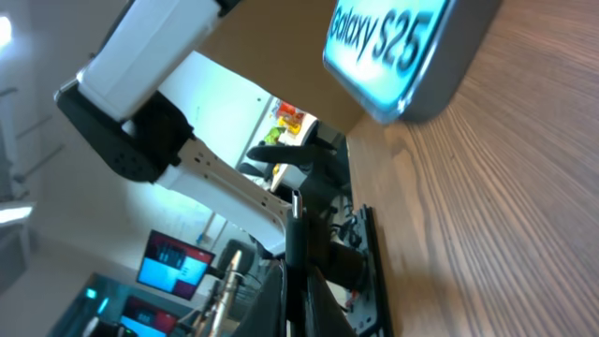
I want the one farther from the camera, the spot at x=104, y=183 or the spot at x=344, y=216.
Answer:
The spot at x=104, y=183
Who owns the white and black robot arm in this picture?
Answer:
The photo can't tell me that.
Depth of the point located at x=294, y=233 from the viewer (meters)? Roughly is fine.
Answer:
0.1 metres
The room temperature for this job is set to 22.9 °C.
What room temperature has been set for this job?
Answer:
22.9 °C
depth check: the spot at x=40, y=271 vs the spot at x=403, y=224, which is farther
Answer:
The spot at x=40, y=271
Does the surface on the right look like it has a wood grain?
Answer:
Yes, it does.
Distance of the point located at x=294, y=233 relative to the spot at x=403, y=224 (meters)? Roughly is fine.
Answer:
0.4 metres
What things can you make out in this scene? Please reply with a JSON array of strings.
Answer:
["box with printed lettering", "wooden tabletop", "white and black robot arm", "dark gripper tip", "lit screens"]
